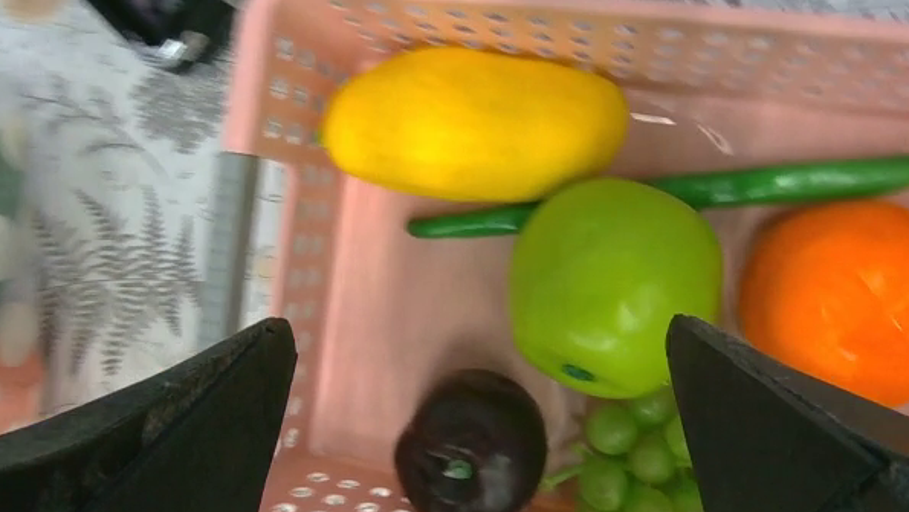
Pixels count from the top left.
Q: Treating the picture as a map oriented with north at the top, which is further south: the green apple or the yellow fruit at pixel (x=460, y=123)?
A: the green apple
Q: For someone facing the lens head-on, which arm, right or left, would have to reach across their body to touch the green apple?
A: right
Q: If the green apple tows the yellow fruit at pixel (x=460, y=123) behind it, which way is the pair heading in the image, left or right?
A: right
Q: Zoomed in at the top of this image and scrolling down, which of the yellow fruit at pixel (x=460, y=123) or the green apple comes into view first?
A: the yellow fruit
